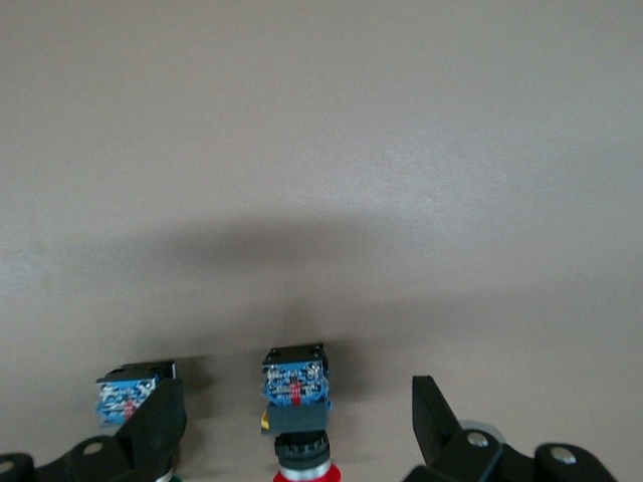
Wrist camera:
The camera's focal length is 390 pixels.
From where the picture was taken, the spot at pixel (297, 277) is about 23.3 cm away.
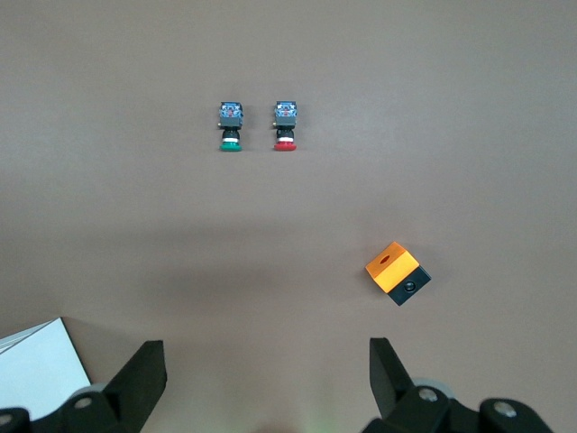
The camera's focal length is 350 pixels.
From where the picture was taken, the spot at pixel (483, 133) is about 60.4 cm away.
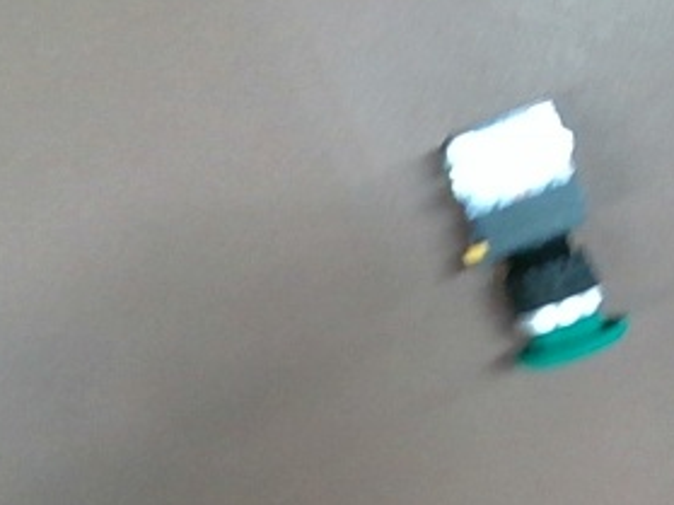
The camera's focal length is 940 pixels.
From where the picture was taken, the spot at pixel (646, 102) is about 30.6 cm away.
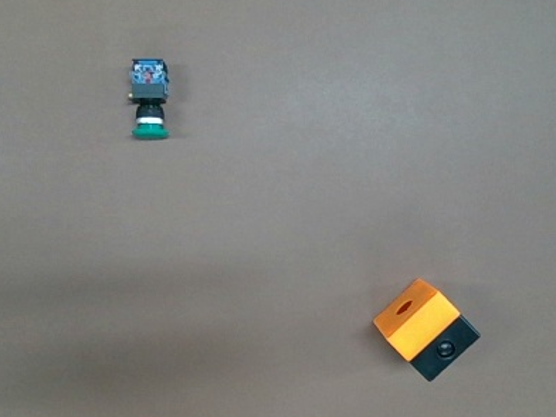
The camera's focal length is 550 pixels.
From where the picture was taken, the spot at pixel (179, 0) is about 59.4 cm away.
